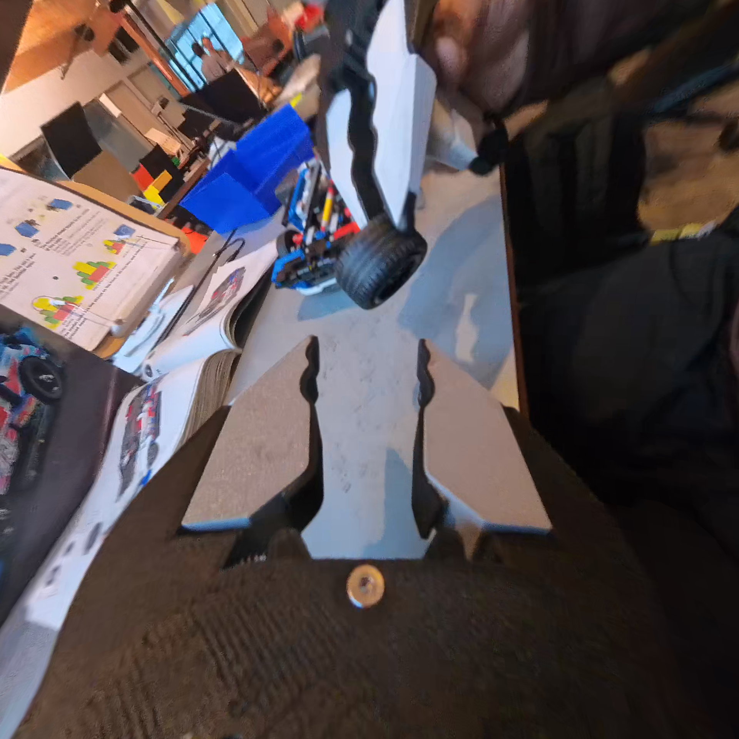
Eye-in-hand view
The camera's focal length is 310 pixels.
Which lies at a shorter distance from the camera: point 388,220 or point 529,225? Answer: Point 388,220
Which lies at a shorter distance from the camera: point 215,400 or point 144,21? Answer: Point 215,400
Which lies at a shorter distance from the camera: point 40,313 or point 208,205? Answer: Point 40,313
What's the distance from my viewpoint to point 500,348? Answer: 190 millimetres
